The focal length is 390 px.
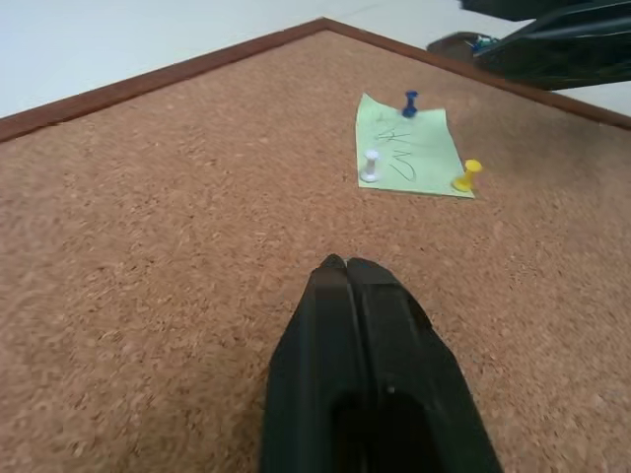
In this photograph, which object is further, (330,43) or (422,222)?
(330,43)

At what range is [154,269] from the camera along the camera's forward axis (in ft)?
0.409

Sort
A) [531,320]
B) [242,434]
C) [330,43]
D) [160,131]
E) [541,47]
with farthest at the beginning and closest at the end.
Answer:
1. [330,43]
2. [160,131]
3. [541,47]
4. [531,320]
5. [242,434]

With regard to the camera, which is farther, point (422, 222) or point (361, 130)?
point (361, 130)

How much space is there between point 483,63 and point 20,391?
20.4 centimetres

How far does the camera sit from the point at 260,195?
6.10 inches

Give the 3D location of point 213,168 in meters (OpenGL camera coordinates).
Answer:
(-0.043, 0.031, -0.165)

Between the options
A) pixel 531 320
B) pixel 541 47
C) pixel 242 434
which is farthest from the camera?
pixel 541 47

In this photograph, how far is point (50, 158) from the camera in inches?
6.35

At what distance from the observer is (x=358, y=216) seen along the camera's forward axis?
151mm

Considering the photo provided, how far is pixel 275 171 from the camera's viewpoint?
0.167 meters

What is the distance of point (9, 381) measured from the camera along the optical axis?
96 millimetres

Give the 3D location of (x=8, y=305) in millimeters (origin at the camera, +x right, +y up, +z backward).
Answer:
(-89, -19, -111)

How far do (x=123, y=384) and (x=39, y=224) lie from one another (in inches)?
2.91

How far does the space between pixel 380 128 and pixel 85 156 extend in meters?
0.139

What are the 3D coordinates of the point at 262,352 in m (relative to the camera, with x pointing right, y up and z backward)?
(-0.015, -0.031, -0.108)

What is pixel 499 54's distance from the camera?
16.2 centimetres

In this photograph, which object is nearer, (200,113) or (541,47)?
(541,47)

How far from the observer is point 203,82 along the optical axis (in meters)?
0.223

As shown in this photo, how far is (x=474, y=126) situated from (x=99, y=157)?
190mm

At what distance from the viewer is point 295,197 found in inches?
6.15

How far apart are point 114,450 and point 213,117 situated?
0.155 meters

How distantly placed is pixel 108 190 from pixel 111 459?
10.0 centimetres
